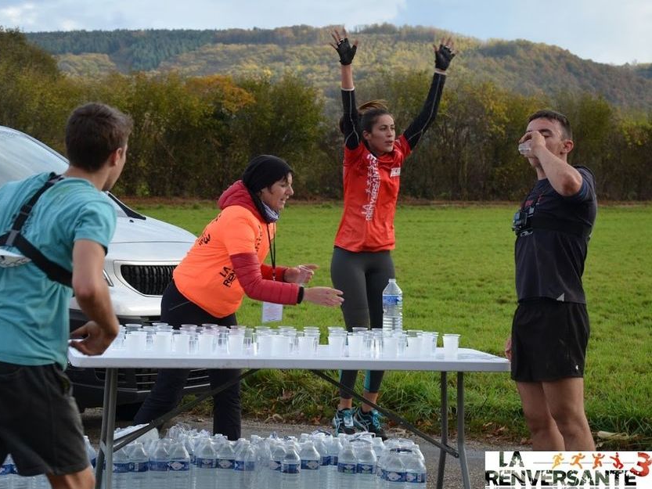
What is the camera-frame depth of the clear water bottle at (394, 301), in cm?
623.0
